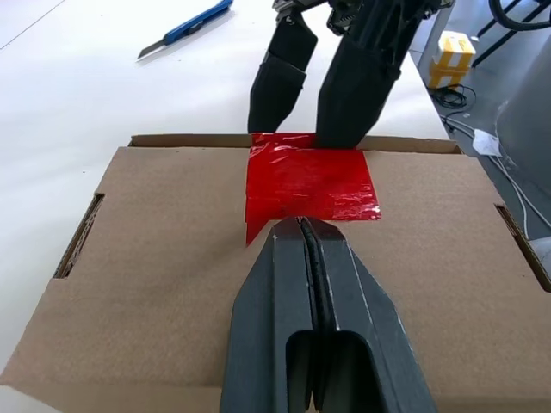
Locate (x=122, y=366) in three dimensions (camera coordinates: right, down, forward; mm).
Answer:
(-38, 39, 83)

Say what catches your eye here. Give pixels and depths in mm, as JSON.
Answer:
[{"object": "lid", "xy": [164, 258], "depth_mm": 105}]

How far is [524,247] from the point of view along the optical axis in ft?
0.363

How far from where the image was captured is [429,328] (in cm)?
9.0

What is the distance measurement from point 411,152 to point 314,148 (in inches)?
1.57

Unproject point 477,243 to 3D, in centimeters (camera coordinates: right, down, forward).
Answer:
(6.6, 1.2, 11.0)

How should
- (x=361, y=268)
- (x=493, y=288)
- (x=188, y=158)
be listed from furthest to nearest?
(x=188, y=158) → (x=493, y=288) → (x=361, y=268)

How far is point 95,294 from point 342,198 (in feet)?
0.280

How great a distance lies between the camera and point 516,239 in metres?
0.114

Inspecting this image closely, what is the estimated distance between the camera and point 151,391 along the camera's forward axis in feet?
0.263

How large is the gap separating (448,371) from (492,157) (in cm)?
137.7

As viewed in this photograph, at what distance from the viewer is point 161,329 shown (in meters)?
0.089

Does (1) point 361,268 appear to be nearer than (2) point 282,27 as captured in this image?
Yes

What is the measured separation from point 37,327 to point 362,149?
0.421ft

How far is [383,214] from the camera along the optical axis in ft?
0.388

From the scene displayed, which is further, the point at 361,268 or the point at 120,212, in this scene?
the point at 120,212

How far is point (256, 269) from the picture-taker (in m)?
0.076

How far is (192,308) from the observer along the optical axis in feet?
0.305
